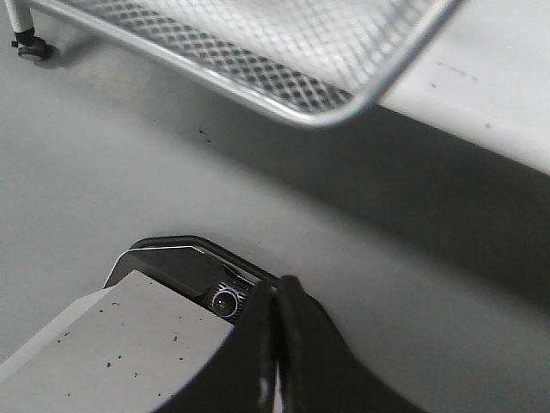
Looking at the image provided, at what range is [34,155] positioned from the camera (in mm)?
1088

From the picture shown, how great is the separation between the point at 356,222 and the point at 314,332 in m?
0.871

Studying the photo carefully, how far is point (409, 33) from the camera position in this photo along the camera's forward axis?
10.8 cm

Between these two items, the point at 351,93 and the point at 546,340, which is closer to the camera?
the point at 351,93

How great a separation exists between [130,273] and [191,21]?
66.5 centimetres

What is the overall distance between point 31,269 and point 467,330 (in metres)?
1.031

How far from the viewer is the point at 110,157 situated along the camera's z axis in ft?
3.446

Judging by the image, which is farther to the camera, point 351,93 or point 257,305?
point 351,93

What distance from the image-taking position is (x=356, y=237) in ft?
3.070

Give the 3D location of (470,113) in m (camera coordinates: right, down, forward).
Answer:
(0.100, -0.042, 0.215)

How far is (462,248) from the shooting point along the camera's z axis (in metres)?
0.896

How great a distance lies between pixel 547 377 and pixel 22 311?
3.947 ft

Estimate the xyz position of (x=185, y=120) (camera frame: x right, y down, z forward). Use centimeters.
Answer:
(-20.9, -18.2, 101.9)

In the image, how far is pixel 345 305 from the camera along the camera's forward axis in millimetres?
935

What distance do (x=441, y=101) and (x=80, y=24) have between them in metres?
0.174

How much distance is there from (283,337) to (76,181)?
1.088 m

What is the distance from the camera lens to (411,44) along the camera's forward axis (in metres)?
0.108

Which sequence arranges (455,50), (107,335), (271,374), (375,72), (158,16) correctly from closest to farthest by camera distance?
(271,374) → (375,72) → (455,50) → (158,16) → (107,335)

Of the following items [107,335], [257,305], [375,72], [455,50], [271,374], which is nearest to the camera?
[271,374]

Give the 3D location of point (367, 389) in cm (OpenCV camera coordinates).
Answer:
(1.4, 2.9, 6.5)

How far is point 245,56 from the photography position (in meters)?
0.243

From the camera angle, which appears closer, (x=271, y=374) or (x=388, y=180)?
(x=271, y=374)

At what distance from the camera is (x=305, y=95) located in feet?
0.464
